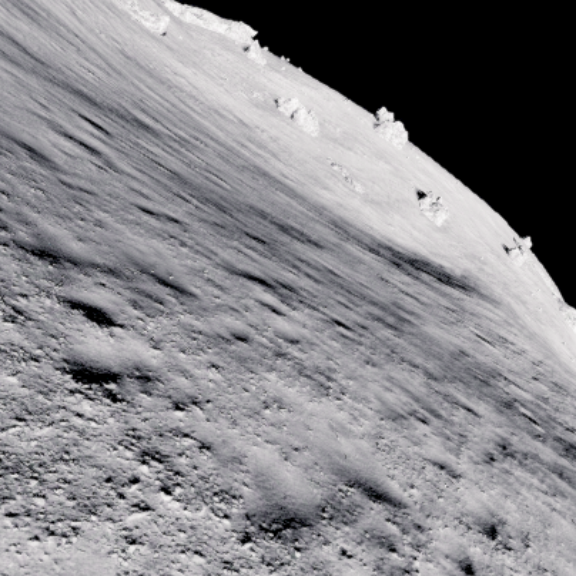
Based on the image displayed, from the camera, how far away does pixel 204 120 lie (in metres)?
40.1

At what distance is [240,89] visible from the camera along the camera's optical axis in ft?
202

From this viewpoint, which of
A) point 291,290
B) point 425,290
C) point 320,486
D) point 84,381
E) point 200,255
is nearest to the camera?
point 84,381

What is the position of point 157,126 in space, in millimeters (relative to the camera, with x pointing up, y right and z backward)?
(7152, -5826, -20788)

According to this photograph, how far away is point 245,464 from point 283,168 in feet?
142

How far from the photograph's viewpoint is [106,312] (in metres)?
5.19

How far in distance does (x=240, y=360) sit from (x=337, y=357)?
9.40 ft

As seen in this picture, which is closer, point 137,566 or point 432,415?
point 137,566

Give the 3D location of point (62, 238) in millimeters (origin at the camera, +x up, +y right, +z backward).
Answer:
(643, -3024, -6112)

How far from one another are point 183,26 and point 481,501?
3096 inches

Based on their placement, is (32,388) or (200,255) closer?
(32,388)

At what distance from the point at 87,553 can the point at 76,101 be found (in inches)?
593

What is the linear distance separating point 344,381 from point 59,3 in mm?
39572

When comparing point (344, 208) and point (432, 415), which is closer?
point (432, 415)

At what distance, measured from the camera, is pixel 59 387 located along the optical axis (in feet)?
12.5

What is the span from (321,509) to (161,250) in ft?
17.0

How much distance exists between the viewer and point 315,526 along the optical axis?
425cm

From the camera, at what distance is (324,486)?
16.0 feet

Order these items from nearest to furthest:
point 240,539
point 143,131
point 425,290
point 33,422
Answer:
1. point 33,422
2. point 240,539
3. point 143,131
4. point 425,290

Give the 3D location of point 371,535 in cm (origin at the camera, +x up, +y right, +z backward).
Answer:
(-262, 88, -466)

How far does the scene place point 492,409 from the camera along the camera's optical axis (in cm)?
1220

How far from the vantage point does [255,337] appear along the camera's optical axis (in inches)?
281

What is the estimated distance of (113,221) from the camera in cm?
777
